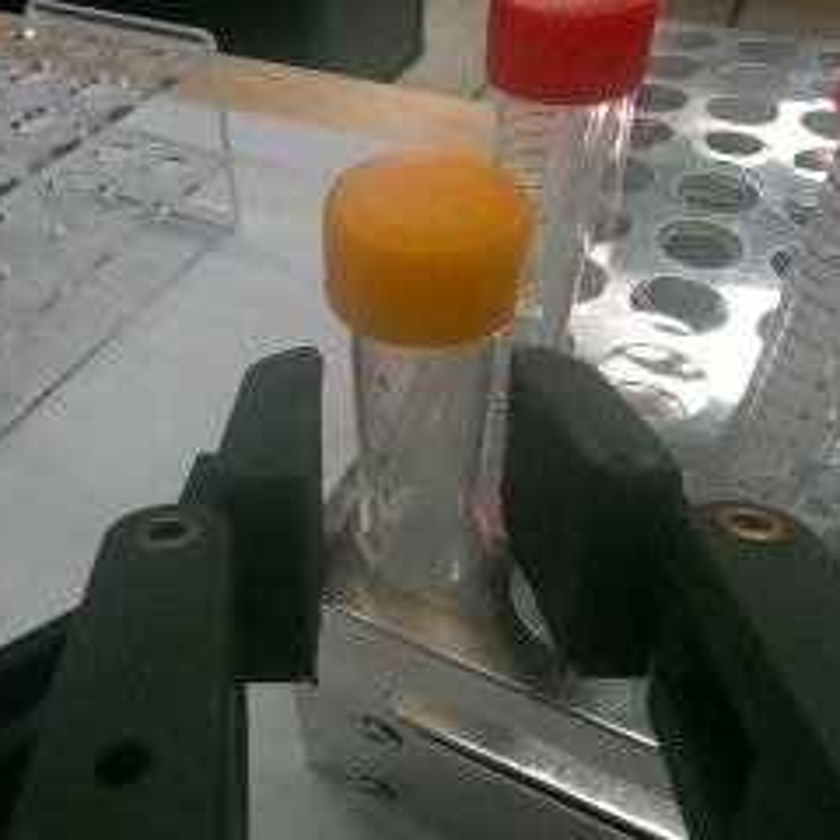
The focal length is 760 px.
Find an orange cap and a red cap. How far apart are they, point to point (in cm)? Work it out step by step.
Orange cap: at (425, 208), depth: about 7.3 cm
Red cap: at (568, 43), depth: about 9.1 cm
Gap across the image: about 3.1 cm
Depth gap = 9.1 - 7.3 = 1.8 cm
Distance = sqrt(gap across the image^2 + depth gap^2) = sqrt(3.1^2 + 1.8^2) = 3.6 cm
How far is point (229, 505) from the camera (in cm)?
7.3
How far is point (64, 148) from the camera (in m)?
0.206
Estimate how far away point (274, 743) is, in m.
0.164
